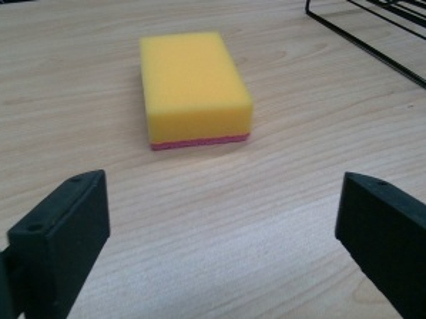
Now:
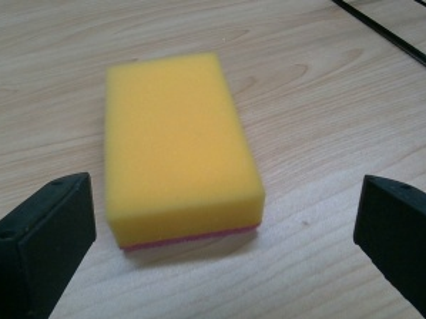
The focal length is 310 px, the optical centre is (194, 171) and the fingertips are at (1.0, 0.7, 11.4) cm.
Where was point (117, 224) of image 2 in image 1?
[152, 119]
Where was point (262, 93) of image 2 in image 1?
[252, 67]
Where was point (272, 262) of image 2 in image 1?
[258, 157]
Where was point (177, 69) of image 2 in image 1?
[191, 39]
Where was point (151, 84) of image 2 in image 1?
[173, 47]
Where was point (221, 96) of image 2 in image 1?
[223, 55]
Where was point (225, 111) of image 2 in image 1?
[227, 64]
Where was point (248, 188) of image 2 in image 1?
[241, 100]
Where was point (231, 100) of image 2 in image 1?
[231, 58]
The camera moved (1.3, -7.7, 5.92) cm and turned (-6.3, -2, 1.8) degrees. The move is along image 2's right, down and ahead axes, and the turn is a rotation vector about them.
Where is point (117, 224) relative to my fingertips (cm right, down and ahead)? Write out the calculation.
Same point in image 1: (152, 119)
Lens distortion: small
Corrected for the turn = (152, 119) rotated by (6.3, 2, -1.8) degrees = (160, 85)
Disparity in y = 85 − 224 = -139 px
Pixels from centre = 85 − 171 = -86 px
Depth = (focal length × move down − pixels from centre × move ahead) / disparity = (310 × (-7.7) − (-86) × 5.92) / (-139) = (-2387 − (-509.12)) / (-139) = -1877.88 / (-139) = 13.5 cm
Right of the camera = (x − centre x) × depth / focal length = (117 − 194) × 13.5 / 310 = -3.4 cm
Down from the camera = (y − centre y) × depth / focal length = (224 − 171) × 13.5 / 310 = 2.3 cm
From the fingertips = (right, down, depth) − fingertips = (-3.4, 2.3, 13.5) − (1.0, 0.7, 11.4) = (-4.4, 1.6, 2.1) cm
Between the fingers? no
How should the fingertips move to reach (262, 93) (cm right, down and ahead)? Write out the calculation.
Same point in image 1: (252, 67)
Lens distortion: small
Corrected for the turn = (252, 67) rotated by (6.3, 2, -1.8) degrees = (262, 24)
Disparity in y = 24 − 93 = -69 px
Pixels from centre = 24 − 171 = -147 px
Depth = (focal length × move down − pixels from centre × move ahead) / disparity = (310 × (-7.7) − (-147) × 5.92) / (-69) = (-2387 − (-870.24)) / (-69) = -1516.76 / (-69) = 22.0 cm
Right of the camera = (x − centre x) × depth / focal length = (262 − 194) × 22.0 / 310 = 4.8 cm
Down from the camera = (y − centre y) × depth / focal length = (93 − 171) × 22.0 / 310 = -5.5 cm
From the fingertips = (right, down, depth) − fingertips = (4.8, -5.5, 22.0) − (1.0, 0.7, 11.4) = (3.8, -6.2, 10.6) cm
Between the fingers? no
